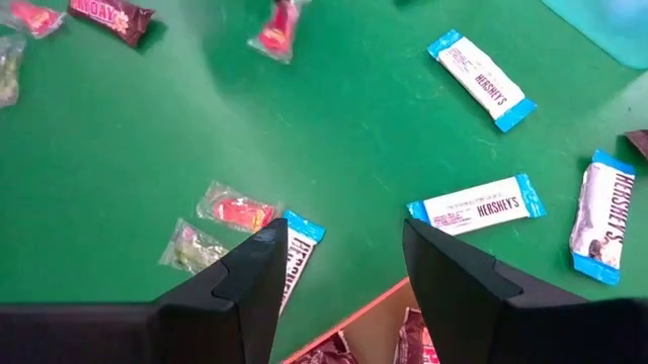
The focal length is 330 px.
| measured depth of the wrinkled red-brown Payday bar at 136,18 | 30.4cm |
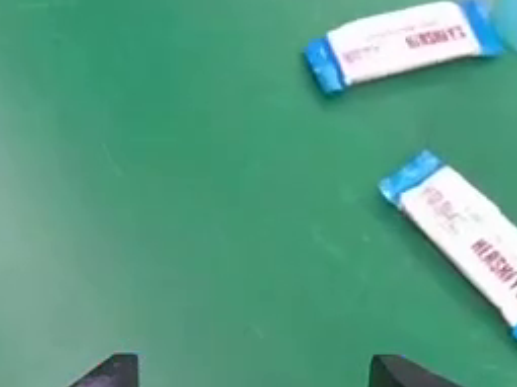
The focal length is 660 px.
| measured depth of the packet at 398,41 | 32.6cm |
